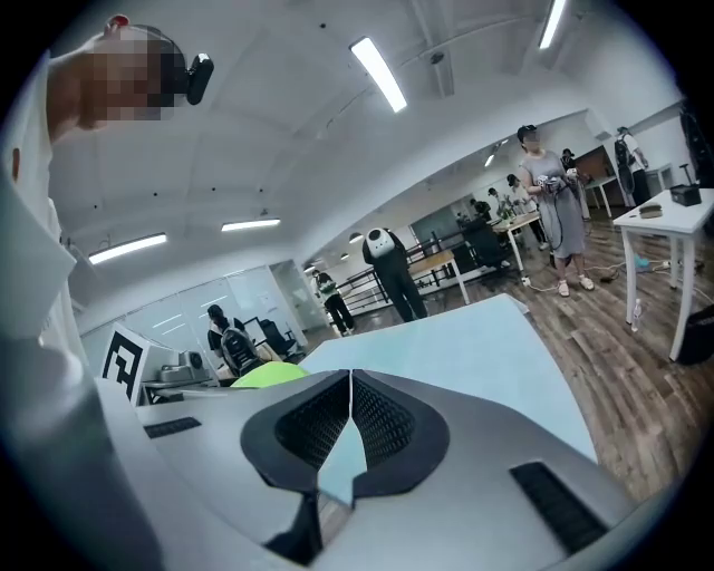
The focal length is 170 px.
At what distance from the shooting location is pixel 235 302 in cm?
297.1

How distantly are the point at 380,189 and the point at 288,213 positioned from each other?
2.49 meters

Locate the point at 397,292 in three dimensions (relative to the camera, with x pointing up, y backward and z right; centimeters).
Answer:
(-8.0, -208.8, 53.5)

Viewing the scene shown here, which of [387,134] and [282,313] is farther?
[282,313]

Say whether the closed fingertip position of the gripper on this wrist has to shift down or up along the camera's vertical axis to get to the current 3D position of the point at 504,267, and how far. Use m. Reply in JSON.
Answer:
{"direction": "up", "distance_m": 0.354}

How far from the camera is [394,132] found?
244.6 centimetres

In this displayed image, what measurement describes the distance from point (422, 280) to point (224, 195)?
4.43 meters

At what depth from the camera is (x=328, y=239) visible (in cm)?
386.9

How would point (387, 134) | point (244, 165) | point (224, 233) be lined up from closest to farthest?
point (244, 165) → point (387, 134) → point (224, 233)

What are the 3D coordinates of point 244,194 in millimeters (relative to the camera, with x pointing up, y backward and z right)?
(1795, -2711, -2153)

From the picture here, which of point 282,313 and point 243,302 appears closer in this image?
point 243,302

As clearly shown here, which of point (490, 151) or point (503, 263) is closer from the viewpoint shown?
point (503, 263)

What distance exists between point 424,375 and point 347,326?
2743mm

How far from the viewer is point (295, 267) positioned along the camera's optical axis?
4351mm

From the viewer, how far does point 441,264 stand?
1.98 meters

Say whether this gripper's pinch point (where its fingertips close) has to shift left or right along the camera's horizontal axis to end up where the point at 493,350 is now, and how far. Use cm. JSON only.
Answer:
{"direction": "right", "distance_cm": 39.5}

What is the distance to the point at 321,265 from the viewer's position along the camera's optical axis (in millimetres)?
5506

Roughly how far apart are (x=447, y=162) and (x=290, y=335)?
14.626 ft

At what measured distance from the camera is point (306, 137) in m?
2.22

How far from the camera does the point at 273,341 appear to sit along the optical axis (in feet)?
9.94

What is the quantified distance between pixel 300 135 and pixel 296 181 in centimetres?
107.9

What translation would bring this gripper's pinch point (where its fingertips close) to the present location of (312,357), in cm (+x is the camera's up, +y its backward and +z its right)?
(-40.2, -91.0, -26.4)

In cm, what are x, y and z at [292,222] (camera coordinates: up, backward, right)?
(171.4, -420.6, -167.0)

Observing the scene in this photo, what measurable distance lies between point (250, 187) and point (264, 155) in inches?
28.97

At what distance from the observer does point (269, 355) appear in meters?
2.38

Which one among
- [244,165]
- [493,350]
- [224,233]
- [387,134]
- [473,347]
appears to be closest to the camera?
[493,350]

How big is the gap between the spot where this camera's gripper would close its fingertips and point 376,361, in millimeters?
609
